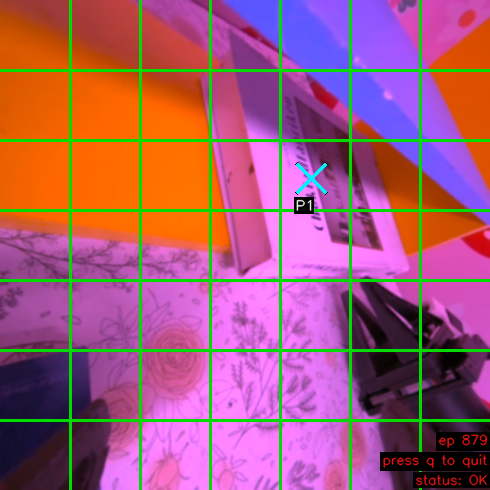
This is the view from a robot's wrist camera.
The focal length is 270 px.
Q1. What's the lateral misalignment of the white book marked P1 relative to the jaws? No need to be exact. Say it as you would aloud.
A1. six centimetres right

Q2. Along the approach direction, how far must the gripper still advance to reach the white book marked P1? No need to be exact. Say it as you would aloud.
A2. eighteen centimetres

